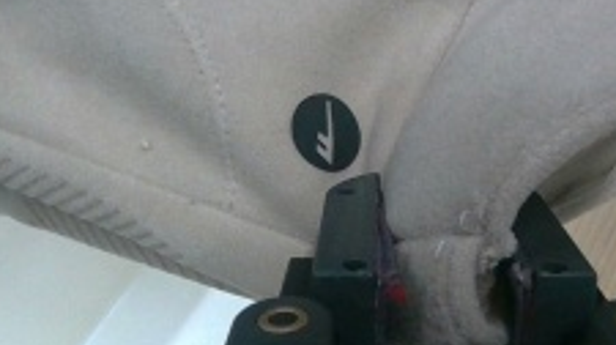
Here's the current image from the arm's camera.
Before I do anything, I need to know how wide the small round black badge at (x=327, y=130) is. Tell me briefly. The small round black badge at (x=327, y=130) has a width of 1.2 centimetres.
How far away does the small round black badge at (x=327, y=130) sit from the point where this was shot? Tell me briefly. From the lens, the small round black badge at (x=327, y=130) is about 10.9 centimetres away.
